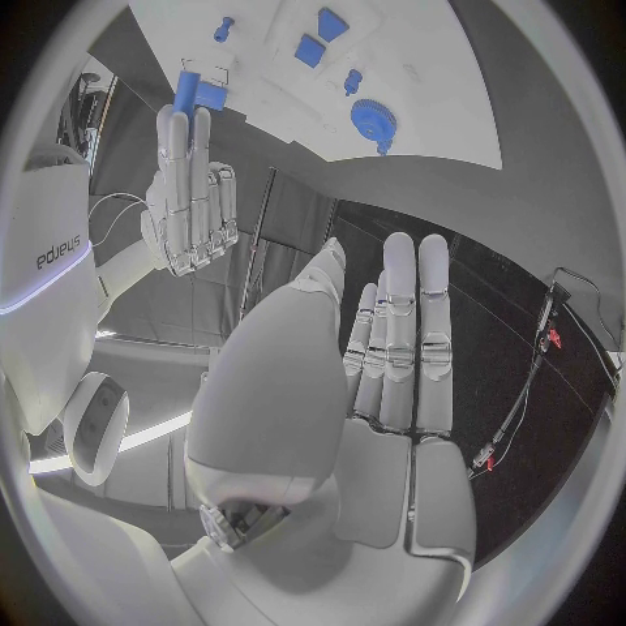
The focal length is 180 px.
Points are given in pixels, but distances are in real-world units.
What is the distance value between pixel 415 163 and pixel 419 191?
0.101 meters

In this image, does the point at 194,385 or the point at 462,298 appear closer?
the point at 462,298

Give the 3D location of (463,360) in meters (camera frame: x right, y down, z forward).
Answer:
(0.605, 0.155, 0.568)

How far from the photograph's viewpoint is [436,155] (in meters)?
0.172

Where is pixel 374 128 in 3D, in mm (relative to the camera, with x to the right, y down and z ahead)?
(72, -183, 166)

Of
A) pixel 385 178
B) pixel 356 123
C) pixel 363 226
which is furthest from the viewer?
pixel 363 226

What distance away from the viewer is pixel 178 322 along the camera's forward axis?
3.460 feet

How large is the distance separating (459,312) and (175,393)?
123.68 inches

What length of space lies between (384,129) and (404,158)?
0.292 ft

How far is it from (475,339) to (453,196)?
564 millimetres

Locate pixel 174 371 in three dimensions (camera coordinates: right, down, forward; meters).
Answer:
(-2.002, 0.649, 1.976)

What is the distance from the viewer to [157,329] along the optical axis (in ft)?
3.148

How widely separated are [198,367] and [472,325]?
288.8 cm

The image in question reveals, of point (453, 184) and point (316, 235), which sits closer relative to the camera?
point (453, 184)

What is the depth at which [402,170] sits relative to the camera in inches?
10.58

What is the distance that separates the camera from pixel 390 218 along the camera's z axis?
30.99 inches

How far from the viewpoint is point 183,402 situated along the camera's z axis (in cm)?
206.9

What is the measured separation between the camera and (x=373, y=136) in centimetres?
18.1

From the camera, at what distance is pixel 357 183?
18.52 inches

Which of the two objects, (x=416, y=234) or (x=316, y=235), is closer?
(x=416, y=234)

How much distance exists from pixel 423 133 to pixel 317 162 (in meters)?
0.366

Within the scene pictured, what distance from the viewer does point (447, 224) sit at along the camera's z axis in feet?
1.182

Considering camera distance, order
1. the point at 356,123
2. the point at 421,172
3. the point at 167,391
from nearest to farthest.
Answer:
the point at 356,123 < the point at 421,172 < the point at 167,391
